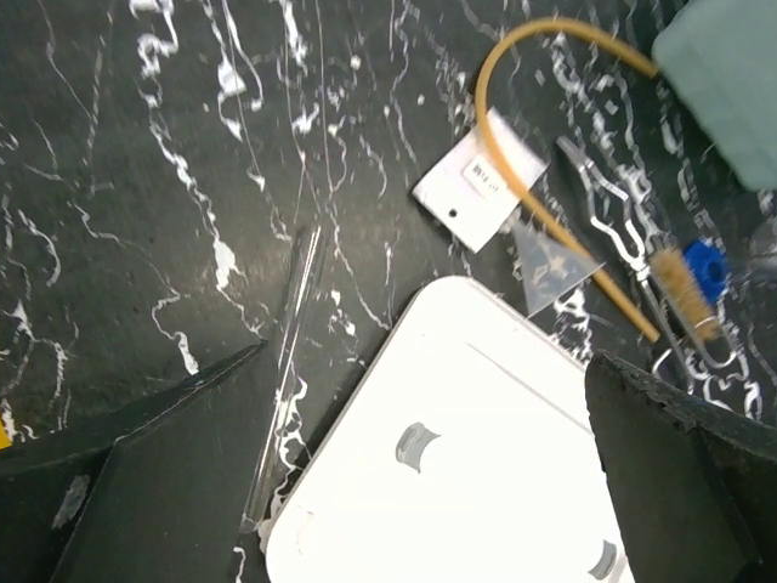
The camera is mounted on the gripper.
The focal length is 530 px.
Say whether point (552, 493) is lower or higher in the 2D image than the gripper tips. lower
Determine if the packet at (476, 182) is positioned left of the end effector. nope
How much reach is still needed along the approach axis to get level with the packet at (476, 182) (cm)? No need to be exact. roughly 20 centimetres
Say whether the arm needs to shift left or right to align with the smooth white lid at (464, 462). right
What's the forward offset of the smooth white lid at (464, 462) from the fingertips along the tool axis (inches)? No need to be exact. roughly 2 inches
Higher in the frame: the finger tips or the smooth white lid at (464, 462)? the finger tips
